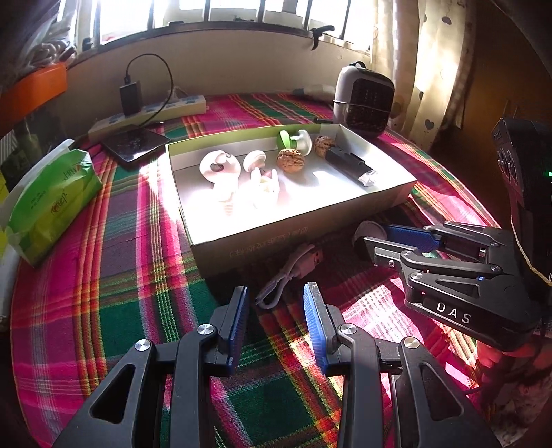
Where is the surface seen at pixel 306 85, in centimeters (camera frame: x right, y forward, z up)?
(9.3, 52.4, 45.0)

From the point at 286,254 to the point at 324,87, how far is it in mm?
520

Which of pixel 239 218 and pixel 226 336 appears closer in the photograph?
pixel 226 336

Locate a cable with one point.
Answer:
(286, 275)

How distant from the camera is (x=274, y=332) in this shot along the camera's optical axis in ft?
0.40

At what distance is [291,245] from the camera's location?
6.20 inches

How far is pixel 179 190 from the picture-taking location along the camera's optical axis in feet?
0.63

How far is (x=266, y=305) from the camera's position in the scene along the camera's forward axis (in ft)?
0.43

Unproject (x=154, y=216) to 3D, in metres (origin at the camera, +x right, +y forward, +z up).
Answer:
(-0.110, 0.169, 0.016)

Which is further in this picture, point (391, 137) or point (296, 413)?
point (391, 137)

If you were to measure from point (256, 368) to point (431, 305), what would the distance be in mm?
100

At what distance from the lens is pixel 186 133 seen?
28.1 centimetres

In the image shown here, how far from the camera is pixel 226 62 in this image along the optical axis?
397mm

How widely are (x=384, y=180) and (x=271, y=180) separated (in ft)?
0.50

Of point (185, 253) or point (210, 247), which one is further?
point (185, 253)

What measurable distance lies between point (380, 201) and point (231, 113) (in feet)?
1.08

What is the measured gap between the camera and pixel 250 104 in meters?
0.41

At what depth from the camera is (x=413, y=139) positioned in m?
0.76
